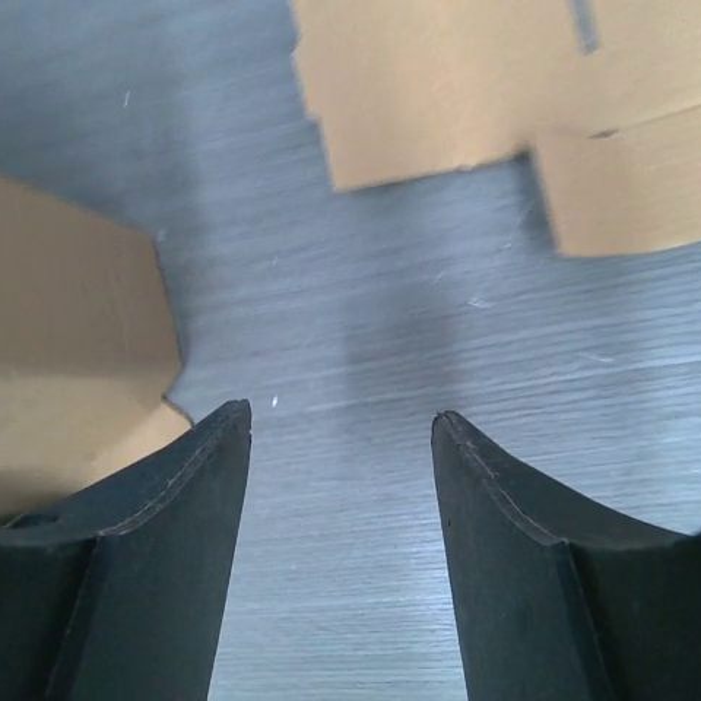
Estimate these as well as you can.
In the left-right direction, the cardboard at pixel (421, 86) is displaced from the claw by 2.9 centimeters right.
The axial distance from the jaws to the cardboard at pixel (421, 86) is 13.4 centimeters.
